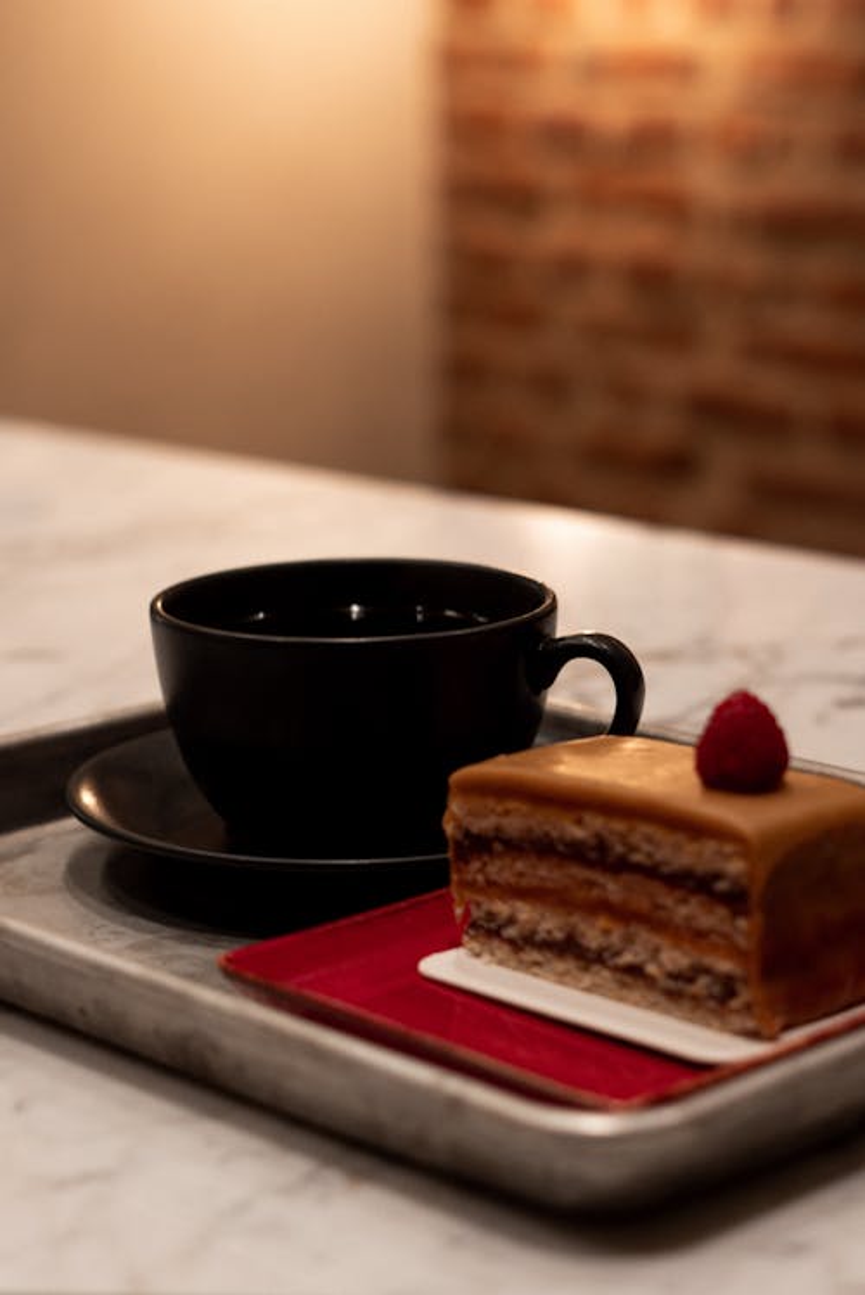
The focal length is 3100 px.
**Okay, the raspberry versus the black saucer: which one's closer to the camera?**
the raspberry

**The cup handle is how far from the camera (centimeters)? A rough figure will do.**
around 78 cm

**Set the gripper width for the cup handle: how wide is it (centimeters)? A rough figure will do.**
around 3 cm

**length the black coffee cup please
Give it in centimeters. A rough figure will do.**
around 12 cm

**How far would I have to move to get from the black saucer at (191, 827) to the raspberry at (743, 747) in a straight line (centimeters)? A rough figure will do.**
around 18 cm

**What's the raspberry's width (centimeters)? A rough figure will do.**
around 2 cm

